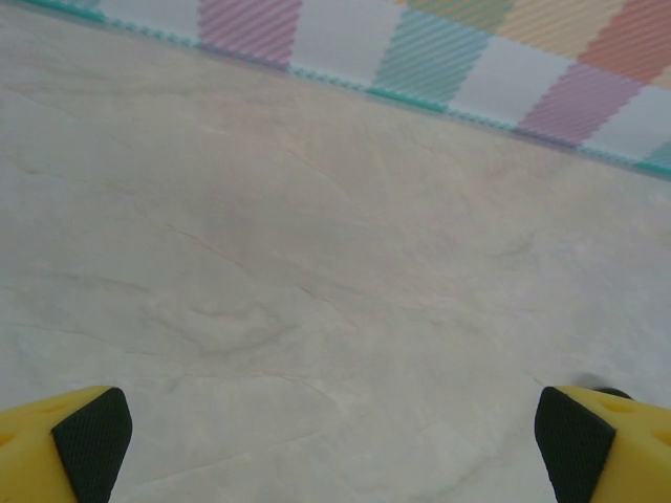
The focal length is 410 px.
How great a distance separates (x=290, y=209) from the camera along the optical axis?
1.061 feet

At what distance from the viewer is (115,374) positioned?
238mm

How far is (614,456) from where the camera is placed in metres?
0.074

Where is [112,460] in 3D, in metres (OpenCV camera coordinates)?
(-0.049, 0.047, 0.092)

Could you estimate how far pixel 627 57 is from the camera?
0.388 meters

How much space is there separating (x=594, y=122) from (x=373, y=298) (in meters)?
0.350

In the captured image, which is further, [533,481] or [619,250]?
[619,250]

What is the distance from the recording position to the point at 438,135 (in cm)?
41.1

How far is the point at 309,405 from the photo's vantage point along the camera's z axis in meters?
0.259

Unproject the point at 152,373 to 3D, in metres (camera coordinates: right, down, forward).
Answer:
(-0.105, 0.072, 0.243)

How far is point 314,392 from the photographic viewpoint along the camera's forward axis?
0.263m

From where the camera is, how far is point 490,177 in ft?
1.320

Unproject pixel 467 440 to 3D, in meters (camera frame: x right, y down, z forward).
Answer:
(0.093, 0.126, 0.275)

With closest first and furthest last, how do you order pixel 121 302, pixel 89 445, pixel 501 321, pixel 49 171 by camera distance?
1. pixel 89 445
2. pixel 121 302
3. pixel 49 171
4. pixel 501 321

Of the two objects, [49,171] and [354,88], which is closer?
[49,171]

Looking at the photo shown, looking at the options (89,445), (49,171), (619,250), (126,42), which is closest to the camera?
(89,445)

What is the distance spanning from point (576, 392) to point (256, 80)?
14.45 inches

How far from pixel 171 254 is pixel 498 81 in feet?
1.173

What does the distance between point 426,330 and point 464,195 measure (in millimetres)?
145

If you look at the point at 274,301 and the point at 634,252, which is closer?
the point at 274,301

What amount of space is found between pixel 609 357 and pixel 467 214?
0.167 meters

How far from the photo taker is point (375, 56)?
15.74 inches

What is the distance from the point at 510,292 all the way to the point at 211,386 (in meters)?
0.246
